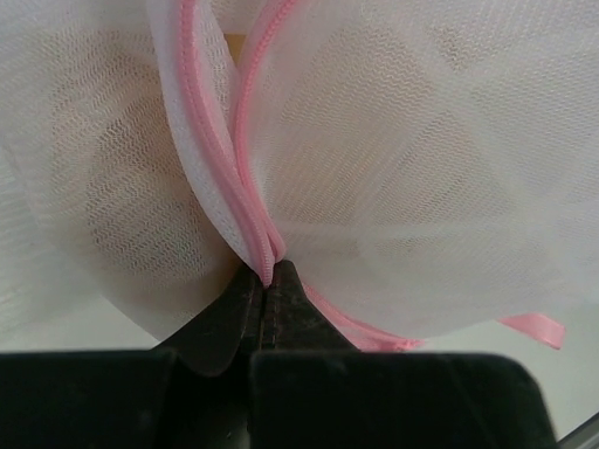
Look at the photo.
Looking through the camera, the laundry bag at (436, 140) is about 14 cm away.
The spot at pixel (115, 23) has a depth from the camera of 11 cm.
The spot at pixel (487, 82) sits 14 cm from the camera.
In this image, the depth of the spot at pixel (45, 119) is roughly 11 cm.
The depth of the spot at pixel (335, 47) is 12 cm.
